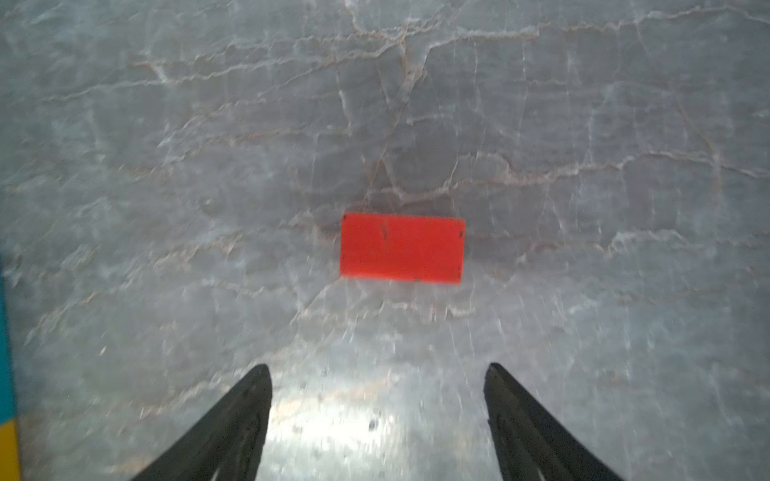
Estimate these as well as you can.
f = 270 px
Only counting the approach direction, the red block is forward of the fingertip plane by 5 cm.
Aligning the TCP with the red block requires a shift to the right.
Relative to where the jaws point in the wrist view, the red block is 2 cm up.
